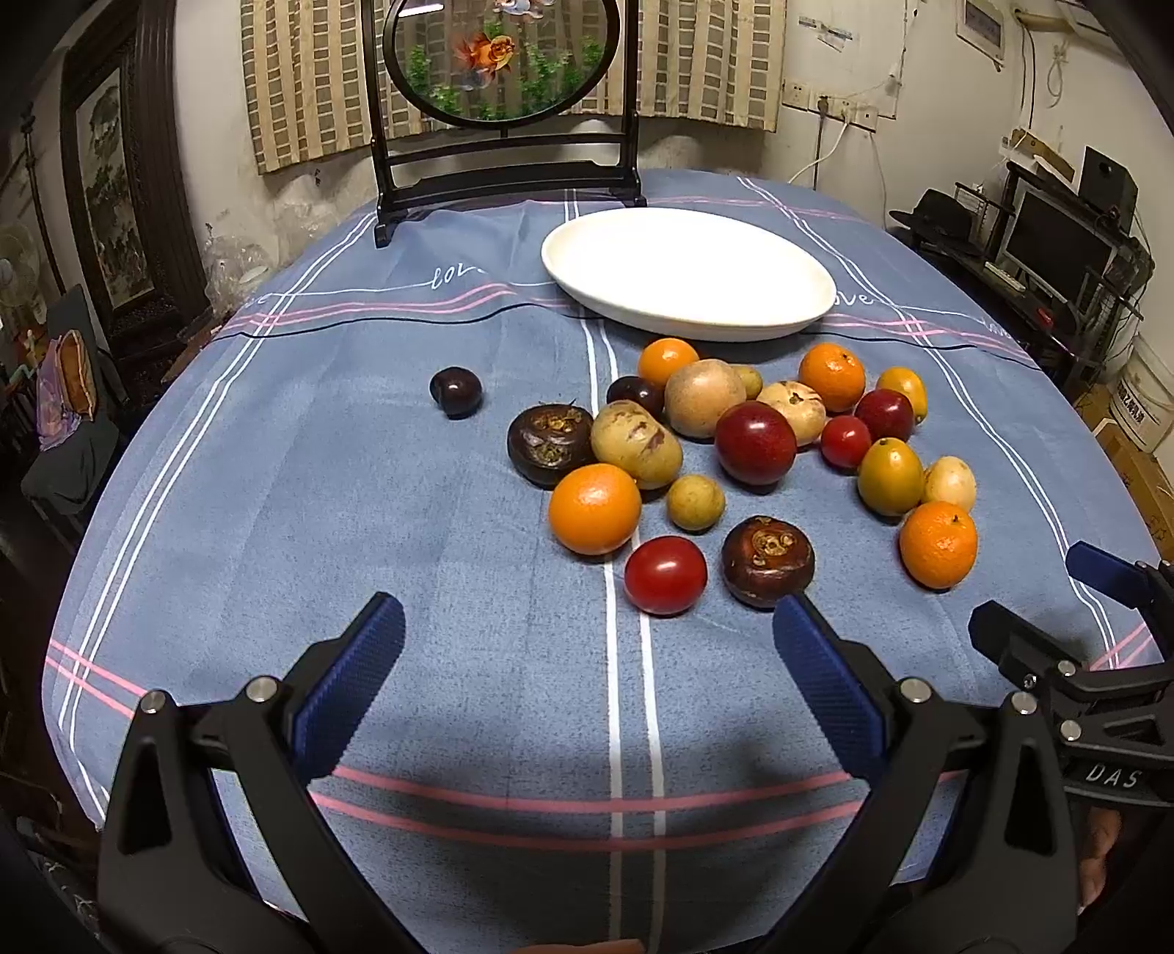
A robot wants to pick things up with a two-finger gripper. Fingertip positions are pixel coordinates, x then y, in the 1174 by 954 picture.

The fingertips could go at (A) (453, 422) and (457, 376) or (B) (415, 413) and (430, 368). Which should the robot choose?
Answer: A

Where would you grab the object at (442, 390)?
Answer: [[434, 429], [477, 369]]

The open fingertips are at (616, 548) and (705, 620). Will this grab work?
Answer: No

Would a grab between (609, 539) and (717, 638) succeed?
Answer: No

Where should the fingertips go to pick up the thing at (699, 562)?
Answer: [[640, 652], [684, 526]]

